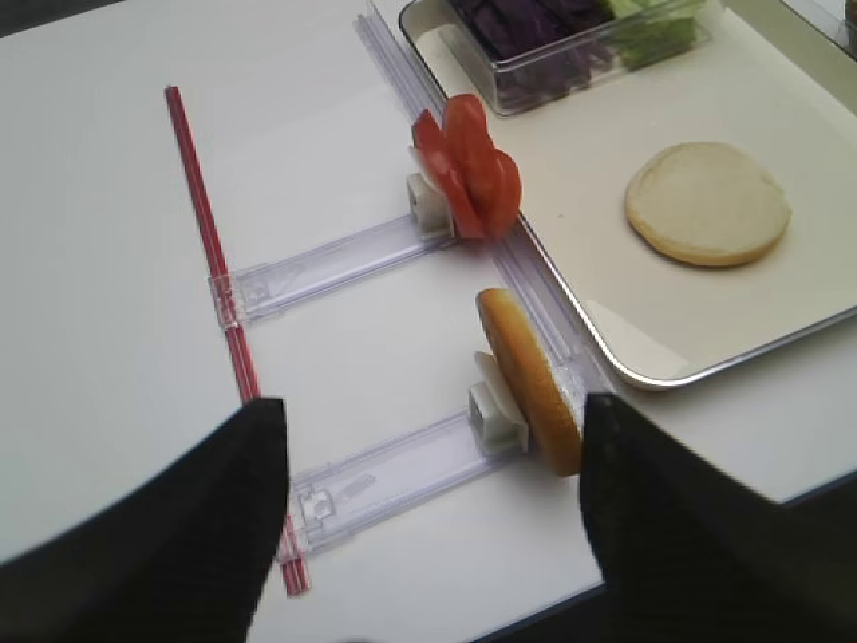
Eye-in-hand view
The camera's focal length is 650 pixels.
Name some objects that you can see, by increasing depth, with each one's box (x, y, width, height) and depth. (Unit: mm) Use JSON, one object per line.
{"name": "round bread bun", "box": [477, 289, 104, 188], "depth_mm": 264}
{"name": "white plastic block", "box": [469, 352, 60, 103], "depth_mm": 312}
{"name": "red stick", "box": [165, 87, 144, 509], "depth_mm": 317}
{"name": "clear plastic rail", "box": [212, 1, 399, 562], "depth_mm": 334}
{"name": "metal tray", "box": [399, 0, 458, 390], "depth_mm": 368}
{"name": "red tomato slice", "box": [483, 150, 39, 88], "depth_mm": 372}
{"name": "red tomato slice", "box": [412, 110, 74, 128], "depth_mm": 386}
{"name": "red tomato slice", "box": [443, 95, 56, 119], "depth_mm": 387}
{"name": "round bread bun", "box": [625, 142, 166, 125], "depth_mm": 394}
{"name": "white plastic block", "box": [407, 173, 47, 65], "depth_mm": 397}
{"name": "clear plastic container", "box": [438, 0, 268, 115], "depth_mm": 464}
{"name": "purple cabbage", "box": [447, 0, 168, 107], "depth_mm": 466}
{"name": "green lettuce", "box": [609, 0, 95, 71], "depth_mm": 467}

